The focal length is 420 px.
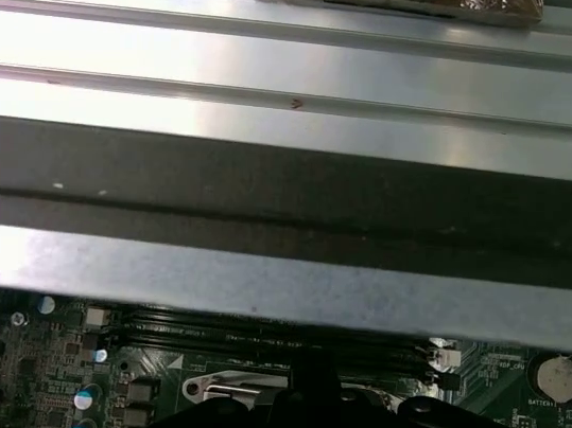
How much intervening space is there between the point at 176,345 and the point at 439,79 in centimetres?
19.4

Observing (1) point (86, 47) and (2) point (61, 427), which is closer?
(2) point (61, 427)

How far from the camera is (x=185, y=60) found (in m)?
0.23

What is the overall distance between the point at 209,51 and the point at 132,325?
0.489ft

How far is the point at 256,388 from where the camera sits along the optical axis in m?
0.18

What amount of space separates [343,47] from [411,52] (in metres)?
0.04

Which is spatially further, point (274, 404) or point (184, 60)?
point (184, 60)

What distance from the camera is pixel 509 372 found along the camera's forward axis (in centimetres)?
18.9

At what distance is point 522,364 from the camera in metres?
0.19

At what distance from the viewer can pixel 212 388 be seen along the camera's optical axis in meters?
0.18

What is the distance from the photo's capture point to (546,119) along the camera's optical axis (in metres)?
0.23

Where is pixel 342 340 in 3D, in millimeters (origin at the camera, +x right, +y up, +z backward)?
(25, -56, -187)

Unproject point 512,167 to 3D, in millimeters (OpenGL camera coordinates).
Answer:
(121, 25, -224)

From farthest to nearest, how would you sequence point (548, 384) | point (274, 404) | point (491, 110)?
1. point (491, 110)
2. point (548, 384)
3. point (274, 404)

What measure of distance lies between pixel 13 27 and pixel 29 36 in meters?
0.01

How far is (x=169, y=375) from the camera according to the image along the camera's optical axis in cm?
18.7

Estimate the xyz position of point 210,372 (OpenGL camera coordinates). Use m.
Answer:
(-0.033, -0.070, -0.187)

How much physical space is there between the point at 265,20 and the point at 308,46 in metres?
0.03

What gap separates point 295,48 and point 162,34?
0.243 ft

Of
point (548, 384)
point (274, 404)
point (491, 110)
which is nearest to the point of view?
point (274, 404)

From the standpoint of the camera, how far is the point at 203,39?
0.23m

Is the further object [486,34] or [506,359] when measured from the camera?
[486,34]

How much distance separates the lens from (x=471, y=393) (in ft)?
0.62
